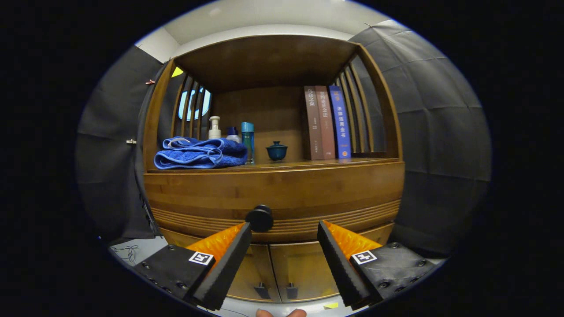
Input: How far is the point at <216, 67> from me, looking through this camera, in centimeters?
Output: ~32.7 cm.
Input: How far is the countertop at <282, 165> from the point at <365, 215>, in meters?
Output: ~0.180 m.
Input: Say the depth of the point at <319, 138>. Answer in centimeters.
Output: ~40.1 cm.
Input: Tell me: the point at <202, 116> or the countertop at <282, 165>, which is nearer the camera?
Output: The countertop at <282, 165>.
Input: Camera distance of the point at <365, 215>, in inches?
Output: ~8.4 in.
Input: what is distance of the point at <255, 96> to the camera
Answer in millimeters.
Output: ~546 mm.
